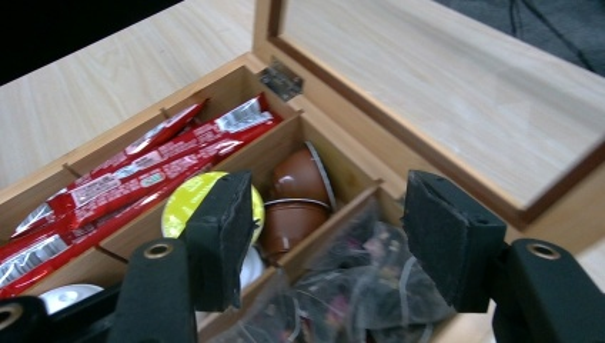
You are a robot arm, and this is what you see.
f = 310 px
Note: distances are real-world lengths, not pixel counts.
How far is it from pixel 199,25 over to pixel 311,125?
Roughly 29.8 cm.
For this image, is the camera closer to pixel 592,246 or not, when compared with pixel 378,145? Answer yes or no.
Yes.
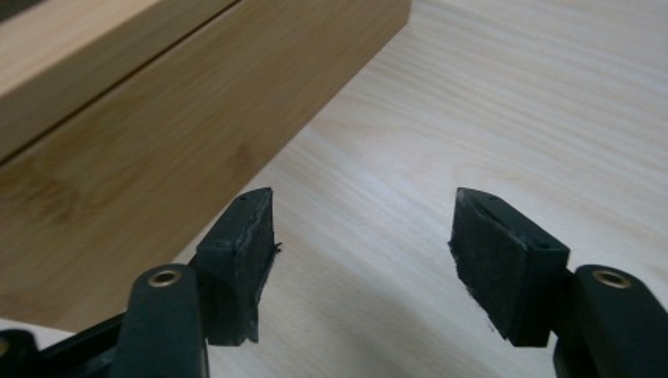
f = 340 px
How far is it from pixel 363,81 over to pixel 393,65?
Roughly 2.2 cm.
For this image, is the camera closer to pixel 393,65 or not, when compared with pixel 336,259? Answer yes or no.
No.
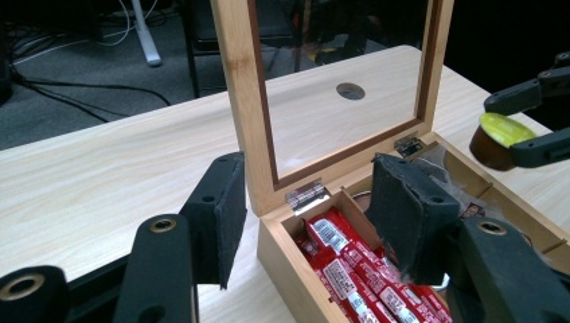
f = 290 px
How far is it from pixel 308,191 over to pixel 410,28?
Roughly 17.4 cm.
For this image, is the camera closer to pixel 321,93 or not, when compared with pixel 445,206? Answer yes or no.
No.
